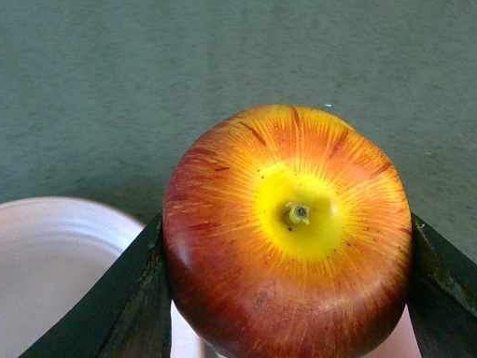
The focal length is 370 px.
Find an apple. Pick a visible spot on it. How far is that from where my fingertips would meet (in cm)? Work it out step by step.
Where the fingertips would meet: pixel (276, 217), depth ≈ 10.2 cm
Apple: pixel (287, 218), depth ≈ 8.6 cm
Forward = object depth − fingertip depth = 8.6 − 10.2 = -1.6 cm
Right of the fingertips ≈ 0.1 cm
Down from the fingertips ≈ -0.3 cm
Total distance = √(forward² + right² + down²) = √((-1.6)² + 0.1² + (-0.3)²) = 1.6 cm
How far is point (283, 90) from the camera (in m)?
0.36
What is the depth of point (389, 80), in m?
0.38
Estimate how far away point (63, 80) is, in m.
0.34
